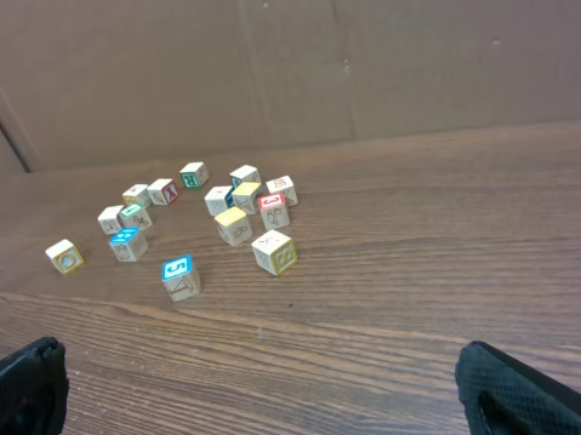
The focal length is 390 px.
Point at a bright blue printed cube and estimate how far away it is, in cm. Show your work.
Pixel: (126, 242)
Opposite edges: (122, 229), (137, 259)
Span in the image = √((137 - 122)² + (259 - 229)²) = 34 px
Physical span ≈ 4.2 cm
Distance from the camera = focal length × physical span / span in the image = 390 × 4.2 / 34 = 48.2 cm
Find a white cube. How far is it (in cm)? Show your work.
Pixel: (181, 279)
Opposite edges: (174, 260), (188, 297)
Span in the image = √((188 - 174)² + (297 - 260)²) = 40 px
Physical span ≈ 4.1 cm
Distance from the camera = focal length × physical span / span in the image = 390 × 4.1 / 40 = 40.0 cm
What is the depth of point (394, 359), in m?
0.286
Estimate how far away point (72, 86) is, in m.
0.795
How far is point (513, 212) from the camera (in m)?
0.386
